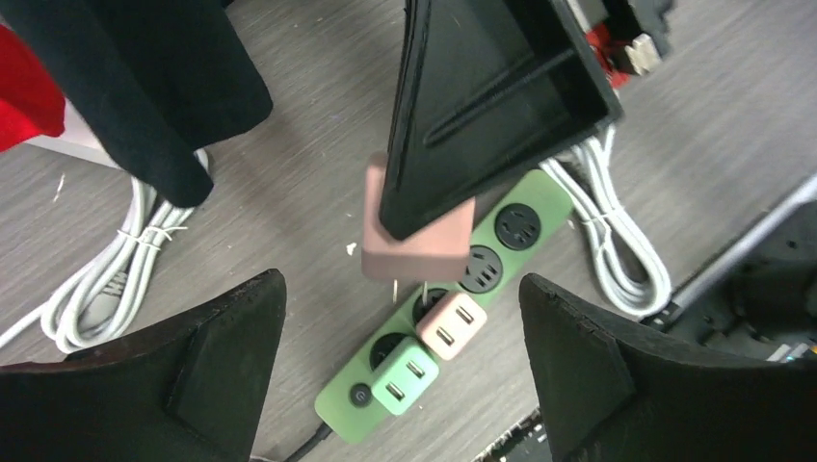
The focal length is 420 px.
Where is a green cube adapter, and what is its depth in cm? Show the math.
Pixel: (407, 372)
Endpoints: (379, 400), (427, 352)
Size in the image = √((427 − 379)² + (400 − 352)²) = 68 px
Real size ≈ 4.1 cm
Depth = focal length × real size ÷ size in the image = 420 × 4.1 ÷ 68 = 25.3 cm
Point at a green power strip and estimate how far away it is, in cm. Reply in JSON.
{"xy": [353, 416], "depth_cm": 29.3}
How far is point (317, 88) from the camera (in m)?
0.354
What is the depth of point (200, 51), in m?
0.160
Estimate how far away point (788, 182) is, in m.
0.365
